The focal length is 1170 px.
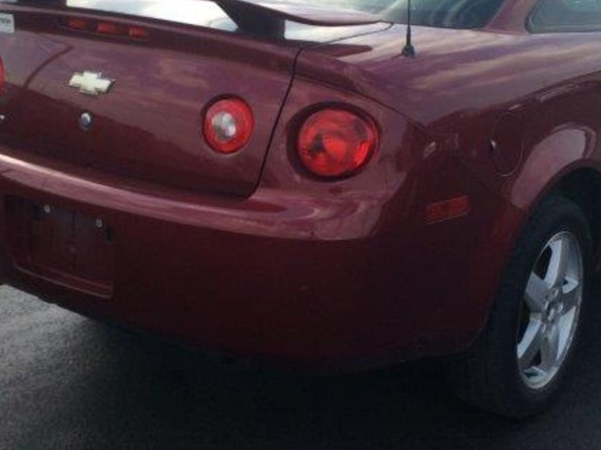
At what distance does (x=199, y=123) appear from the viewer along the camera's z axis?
290cm

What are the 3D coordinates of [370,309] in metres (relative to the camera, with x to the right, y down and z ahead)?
(0.17, 0.20, 2.83)

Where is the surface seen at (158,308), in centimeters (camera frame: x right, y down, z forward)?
(-35, 21, 295)

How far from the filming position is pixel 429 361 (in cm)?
372

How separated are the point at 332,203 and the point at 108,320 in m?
0.73

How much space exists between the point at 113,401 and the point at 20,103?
3.07ft

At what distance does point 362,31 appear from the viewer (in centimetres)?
311

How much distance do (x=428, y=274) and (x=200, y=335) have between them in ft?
1.91

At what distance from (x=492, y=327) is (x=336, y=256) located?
2.17 ft

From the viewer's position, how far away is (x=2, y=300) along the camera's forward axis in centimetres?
431

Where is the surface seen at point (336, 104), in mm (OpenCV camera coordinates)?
(87, -290, 2799)

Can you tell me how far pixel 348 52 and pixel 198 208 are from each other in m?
0.54

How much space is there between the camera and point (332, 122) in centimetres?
280

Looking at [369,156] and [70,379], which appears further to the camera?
[70,379]

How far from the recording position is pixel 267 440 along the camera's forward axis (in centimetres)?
333

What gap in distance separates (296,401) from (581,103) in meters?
1.23

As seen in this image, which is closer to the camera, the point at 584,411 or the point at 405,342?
the point at 405,342

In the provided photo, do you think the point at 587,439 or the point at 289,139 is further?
the point at 587,439

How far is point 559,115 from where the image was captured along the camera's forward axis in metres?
3.29

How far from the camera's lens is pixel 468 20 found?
3312 millimetres

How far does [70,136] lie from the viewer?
3.13m
